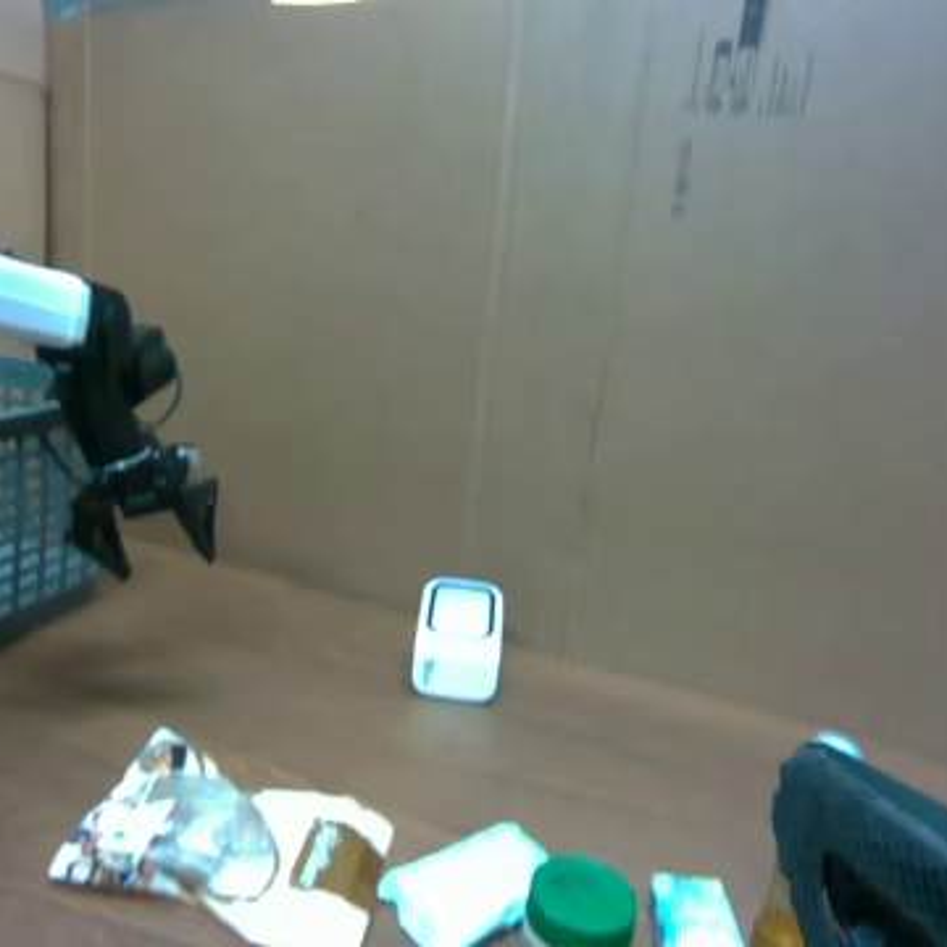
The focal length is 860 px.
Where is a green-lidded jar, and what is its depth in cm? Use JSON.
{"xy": [582, 903], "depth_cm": 51.7}
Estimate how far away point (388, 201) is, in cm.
102.0
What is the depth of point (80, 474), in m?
0.967
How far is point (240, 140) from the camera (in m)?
1.104
